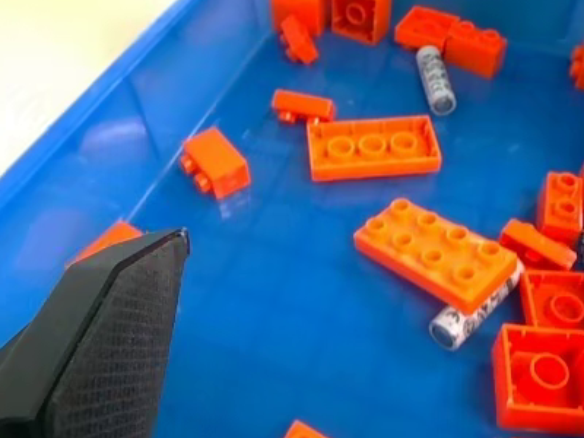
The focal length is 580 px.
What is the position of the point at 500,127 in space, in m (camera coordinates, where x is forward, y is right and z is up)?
(0.272, 0.102, 0.044)

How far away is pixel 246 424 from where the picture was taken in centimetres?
19.0

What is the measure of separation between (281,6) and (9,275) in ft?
0.676

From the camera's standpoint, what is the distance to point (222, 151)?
9.91 inches

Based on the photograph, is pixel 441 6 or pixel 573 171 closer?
pixel 573 171

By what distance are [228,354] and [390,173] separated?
0.103 m

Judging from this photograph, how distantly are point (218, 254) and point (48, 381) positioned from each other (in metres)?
0.173

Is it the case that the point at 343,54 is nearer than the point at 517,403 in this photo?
No

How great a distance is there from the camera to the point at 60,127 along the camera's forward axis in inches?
8.20

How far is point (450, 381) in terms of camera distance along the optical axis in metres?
0.194

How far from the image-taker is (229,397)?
19.6 cm

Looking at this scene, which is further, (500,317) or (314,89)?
(314,89)

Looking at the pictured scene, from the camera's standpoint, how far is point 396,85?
0.297 m

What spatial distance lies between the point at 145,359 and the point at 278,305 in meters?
0.138

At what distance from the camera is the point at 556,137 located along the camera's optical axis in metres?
0.265

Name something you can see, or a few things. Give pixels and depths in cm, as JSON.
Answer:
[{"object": "orange bricks", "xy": [375, 146], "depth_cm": 25.7}]

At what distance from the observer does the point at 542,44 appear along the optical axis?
307 mm

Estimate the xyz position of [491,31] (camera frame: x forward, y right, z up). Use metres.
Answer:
(0.294, 0.106, 0.100)
